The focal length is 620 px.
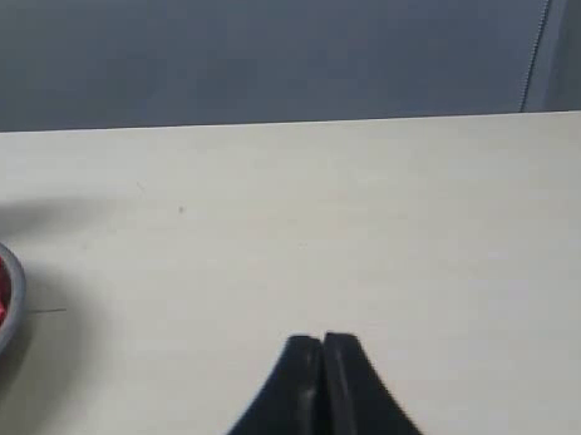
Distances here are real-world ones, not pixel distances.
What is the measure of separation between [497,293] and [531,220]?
0.354 ft

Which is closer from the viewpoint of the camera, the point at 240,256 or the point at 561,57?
the point at 240,256

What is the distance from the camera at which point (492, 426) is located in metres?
0.333

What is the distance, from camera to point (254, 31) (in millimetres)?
883

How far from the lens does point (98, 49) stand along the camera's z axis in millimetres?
881

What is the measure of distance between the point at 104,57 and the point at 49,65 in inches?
3.02

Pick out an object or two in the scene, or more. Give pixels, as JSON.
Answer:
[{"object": "bowl", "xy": [5, 315]}]

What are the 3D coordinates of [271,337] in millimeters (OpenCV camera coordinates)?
(-12, 77, 397)

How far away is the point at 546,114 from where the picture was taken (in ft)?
2.252

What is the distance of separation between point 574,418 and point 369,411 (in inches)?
11.81

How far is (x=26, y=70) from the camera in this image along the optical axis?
0.891 metres

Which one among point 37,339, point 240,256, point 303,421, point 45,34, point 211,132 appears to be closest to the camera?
point 303,421

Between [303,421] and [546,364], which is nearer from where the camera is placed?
[303,421]

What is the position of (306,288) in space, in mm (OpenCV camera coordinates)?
(12, 51, 438)

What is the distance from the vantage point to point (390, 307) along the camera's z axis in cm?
41.7

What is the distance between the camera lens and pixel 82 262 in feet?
1.550

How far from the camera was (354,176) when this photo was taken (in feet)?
1.887

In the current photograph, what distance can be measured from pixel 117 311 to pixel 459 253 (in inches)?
9.88
